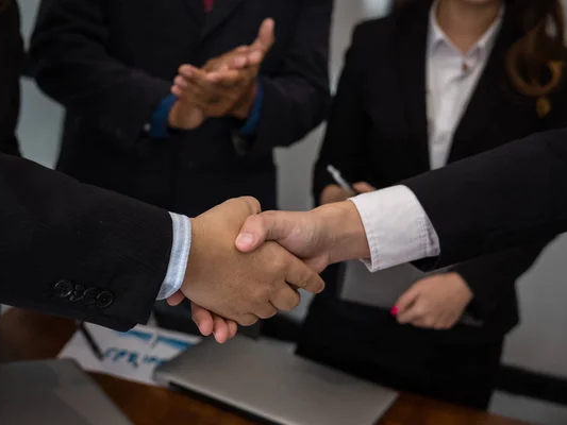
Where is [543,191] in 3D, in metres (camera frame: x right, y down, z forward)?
(0.36, -0.03, 0.84)

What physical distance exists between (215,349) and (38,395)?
0.28 metres

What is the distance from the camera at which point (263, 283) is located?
0.84 metres

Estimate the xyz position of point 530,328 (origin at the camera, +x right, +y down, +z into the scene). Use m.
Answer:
(0.84, 0.40, 2.06)

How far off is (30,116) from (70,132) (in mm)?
600

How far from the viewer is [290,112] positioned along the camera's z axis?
126 cm

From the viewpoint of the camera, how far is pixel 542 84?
1.15 meters

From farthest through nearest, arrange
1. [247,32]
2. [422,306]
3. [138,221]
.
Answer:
1. [247,32]
2. [422,306]
3. [138,221]

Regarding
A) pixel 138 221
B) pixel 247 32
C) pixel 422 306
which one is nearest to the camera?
pixel 138 221

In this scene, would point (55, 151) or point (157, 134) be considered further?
point (55, 151)

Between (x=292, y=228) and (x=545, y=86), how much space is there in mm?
605

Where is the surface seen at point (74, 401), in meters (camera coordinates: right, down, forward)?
(-0.29, 0.26, 0.85)

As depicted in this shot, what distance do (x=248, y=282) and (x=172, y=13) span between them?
0.64 m

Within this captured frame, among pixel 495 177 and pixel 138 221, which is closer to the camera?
pixel 138 221

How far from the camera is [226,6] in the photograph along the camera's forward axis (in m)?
1.22

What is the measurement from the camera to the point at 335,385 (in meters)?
0.95

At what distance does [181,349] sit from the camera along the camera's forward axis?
43.0 inches

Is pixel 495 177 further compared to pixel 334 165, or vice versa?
pixel 334 165

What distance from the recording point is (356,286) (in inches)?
40.1

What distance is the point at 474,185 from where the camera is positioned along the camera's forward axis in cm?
84

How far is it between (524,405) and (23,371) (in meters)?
1.80

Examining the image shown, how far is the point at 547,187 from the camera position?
844 mm

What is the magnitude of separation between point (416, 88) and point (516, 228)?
1.39ft
